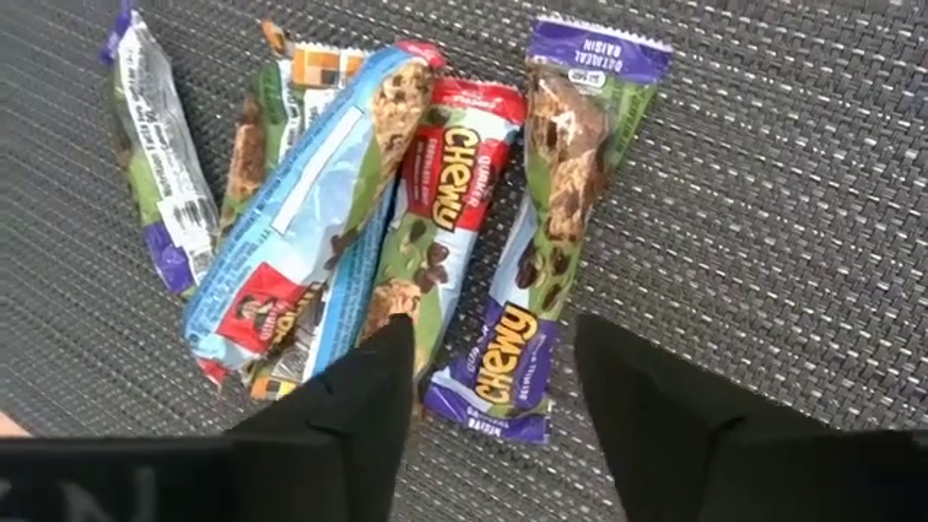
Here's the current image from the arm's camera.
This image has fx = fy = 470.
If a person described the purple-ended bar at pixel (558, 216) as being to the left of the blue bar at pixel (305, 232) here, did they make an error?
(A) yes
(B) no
(A)
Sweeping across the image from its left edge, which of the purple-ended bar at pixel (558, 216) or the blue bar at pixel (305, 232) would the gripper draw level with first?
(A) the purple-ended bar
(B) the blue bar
(B)
